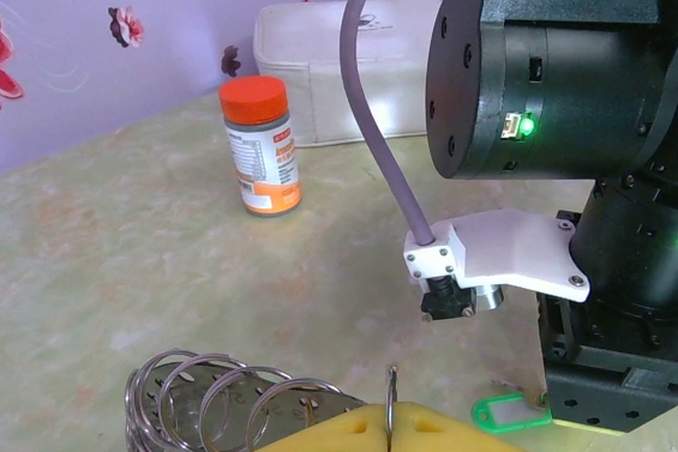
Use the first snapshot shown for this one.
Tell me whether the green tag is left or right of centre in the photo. right
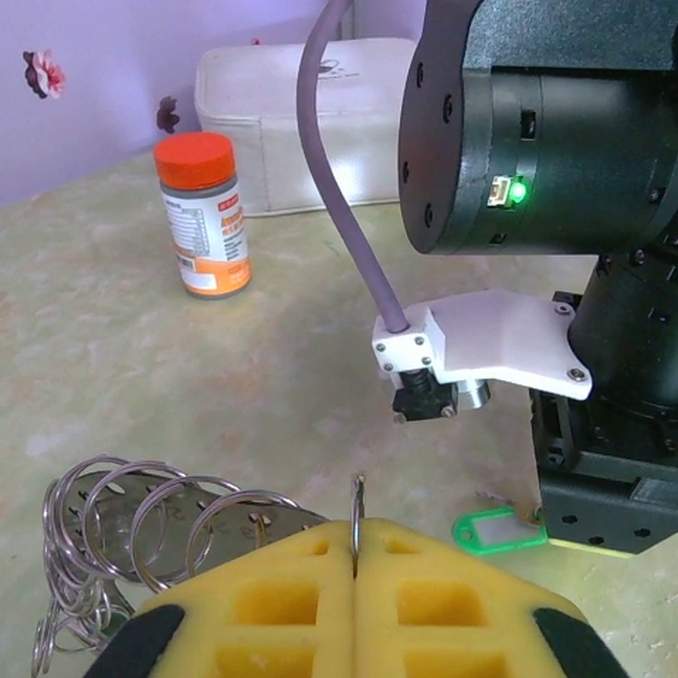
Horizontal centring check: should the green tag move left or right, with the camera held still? left
